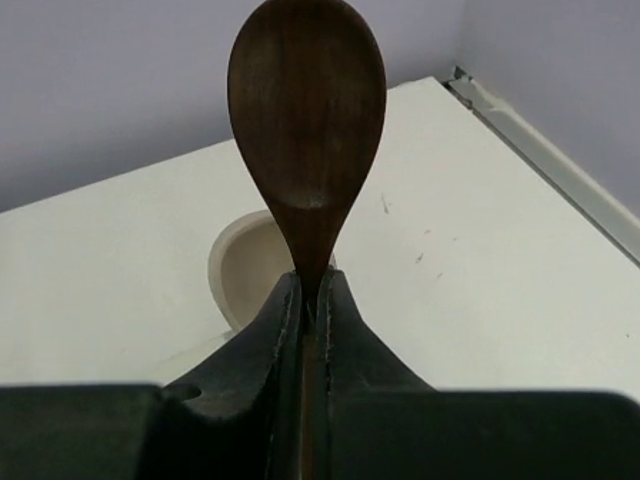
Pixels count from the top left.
Between the brown spoon seen at (309, 122) and the spot at (505, 375), the one that comes first in depth is the brown spoon seen at (309, 122).
From the viewpoint of this photo, the spot at (57, 83) is 16 inches away.
Seen from the camera, the spot at (575, 79) lies at a depth of 18 inches.
